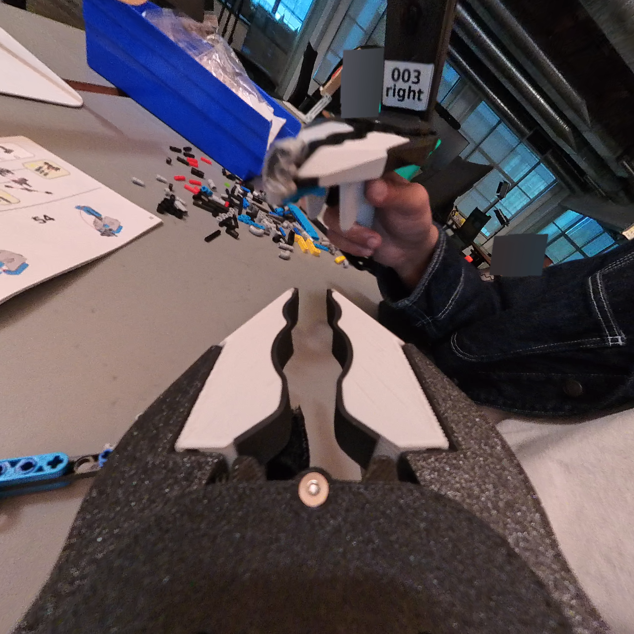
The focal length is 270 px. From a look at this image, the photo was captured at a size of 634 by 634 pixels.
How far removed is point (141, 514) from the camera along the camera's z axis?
5.1cm

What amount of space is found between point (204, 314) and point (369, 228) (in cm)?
17.1

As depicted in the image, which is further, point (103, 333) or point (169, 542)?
point (103, 333)

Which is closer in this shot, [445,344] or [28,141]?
[28,141]

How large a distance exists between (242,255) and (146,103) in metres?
0.316

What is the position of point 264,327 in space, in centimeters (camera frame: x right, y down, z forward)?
(-2.0, 0.4, 10.3)

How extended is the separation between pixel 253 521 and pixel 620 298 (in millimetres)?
373

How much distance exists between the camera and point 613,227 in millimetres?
4324

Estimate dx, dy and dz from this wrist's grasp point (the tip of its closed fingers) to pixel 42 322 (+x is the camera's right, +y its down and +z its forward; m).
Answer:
(-0.163, 0.018, 0.005)

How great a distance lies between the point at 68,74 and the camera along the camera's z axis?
1.137ft

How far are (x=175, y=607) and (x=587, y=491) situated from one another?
1.124 ft

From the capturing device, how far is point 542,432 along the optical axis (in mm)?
286

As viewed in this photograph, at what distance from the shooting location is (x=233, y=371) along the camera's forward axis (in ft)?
0.272

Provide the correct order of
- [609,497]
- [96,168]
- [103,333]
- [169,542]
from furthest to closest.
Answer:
[96,168] → [609,497] → [103,333] → [169,542]

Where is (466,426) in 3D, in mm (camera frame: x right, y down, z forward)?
(38, 28, 68)

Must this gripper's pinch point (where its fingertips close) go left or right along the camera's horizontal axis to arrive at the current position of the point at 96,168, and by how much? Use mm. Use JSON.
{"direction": "left", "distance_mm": 221}

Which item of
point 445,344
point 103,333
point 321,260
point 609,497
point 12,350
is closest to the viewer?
point 12,350

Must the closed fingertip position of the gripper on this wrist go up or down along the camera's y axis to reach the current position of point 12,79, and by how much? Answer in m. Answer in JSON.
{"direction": "up", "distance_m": 0.227}

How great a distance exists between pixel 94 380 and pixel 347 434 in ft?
0.523

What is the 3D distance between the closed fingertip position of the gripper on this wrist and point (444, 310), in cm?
23.8

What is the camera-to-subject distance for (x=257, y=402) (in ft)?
0.240

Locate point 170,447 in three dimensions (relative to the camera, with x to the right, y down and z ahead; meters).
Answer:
(-0.034, 0.031, 0.062)

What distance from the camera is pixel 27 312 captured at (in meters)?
0.156

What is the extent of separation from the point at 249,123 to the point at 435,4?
0.293m

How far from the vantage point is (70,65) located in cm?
36.4

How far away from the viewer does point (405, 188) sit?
211 millimetres

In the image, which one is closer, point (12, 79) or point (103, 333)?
point (103, 333)
